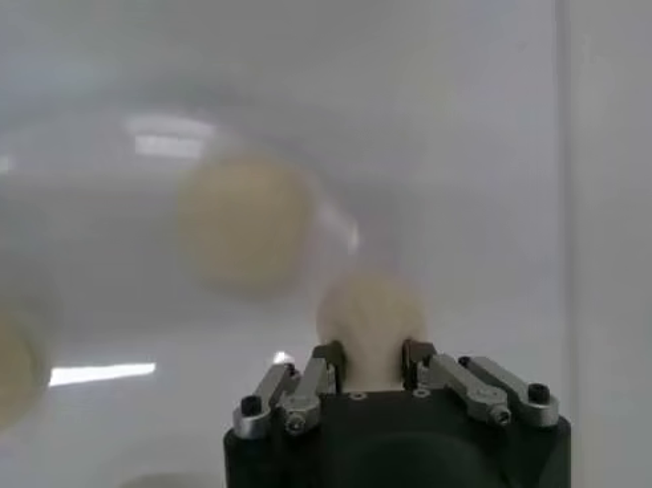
Query: quick check: point (329, 133) or point (612, 308) closer to cam?
Result: point (329, 133)
Query: Quick one: point (233, 326) nearer the lens than point (584, 299)?
Result: yes
Query: So which is further, point (162, 344) or point (413, 96)?
Result: point (413, 96)
Query: Range to point (114, 100)?
Result: about 12.0 inches
Query: Next, the distance between point (329, 133) and point (233, 326).
Result: about 6.5 inches
